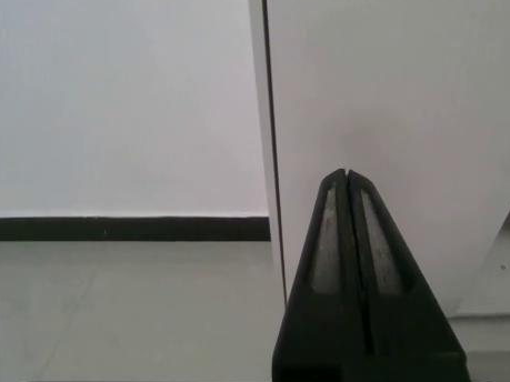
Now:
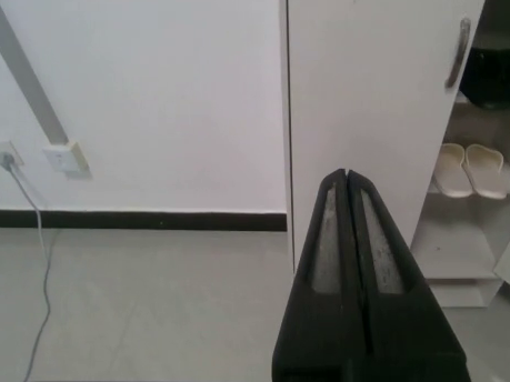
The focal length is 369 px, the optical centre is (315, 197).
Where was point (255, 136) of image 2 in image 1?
[222, 100]
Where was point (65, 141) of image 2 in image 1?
out of view
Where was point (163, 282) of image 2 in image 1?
[96, 320]
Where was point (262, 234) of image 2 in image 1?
[243, 247]
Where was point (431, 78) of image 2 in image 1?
out of view
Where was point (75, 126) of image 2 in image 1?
out of view
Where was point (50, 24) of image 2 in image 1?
out of view
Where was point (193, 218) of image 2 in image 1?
[145, 225]
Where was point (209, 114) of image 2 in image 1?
[148, 65]
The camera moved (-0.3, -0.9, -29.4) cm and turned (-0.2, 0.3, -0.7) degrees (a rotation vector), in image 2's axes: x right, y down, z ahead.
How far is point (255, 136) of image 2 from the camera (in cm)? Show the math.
Match in image 1: (222, 100)
Lens distortion: small
Corrected for the turn = (222, 100) rotated by (0.2, -0.3, 0.7) degrees = (221, 97)
Shift in y = 97 - 136 = -39 px
Pixels from centre = 97 - 197 = -100 px
Depth = (focal length * move down - pixels from centre * move ahead) / shift = (369 * (-0.9) - (-100) * (-29.4)) / (-39) = (-332.1 - 2940) / (-39) = -3272.1 / (-39) = 83.9 cm
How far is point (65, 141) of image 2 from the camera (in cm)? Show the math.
Match in image 1: out of view, so can't triangulate
Estimated depth ~ 84.7 cm
